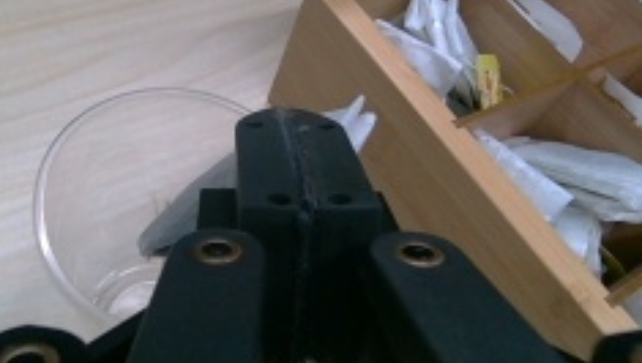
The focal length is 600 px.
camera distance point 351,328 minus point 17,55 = -6.9 inches
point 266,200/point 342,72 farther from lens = Point 342,72
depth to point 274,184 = 3.6 inches
